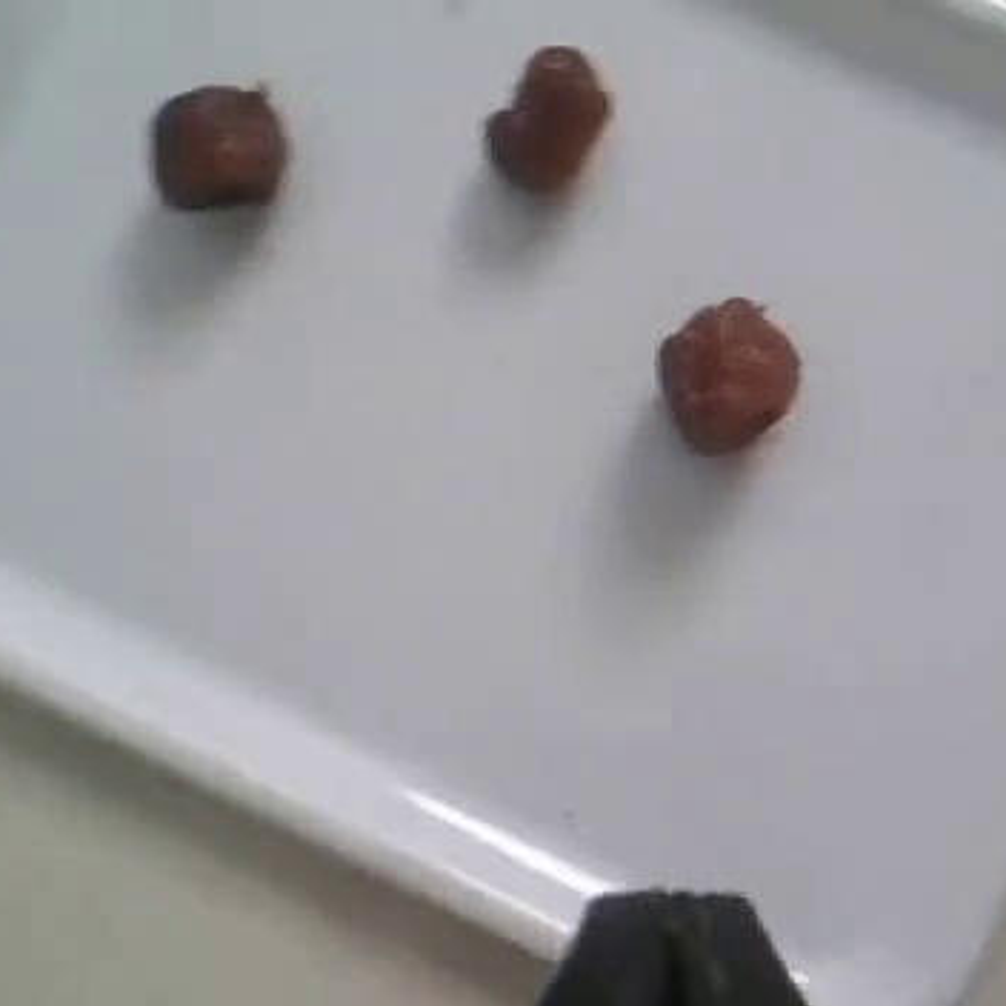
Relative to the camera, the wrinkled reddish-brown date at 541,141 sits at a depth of 26 cm.
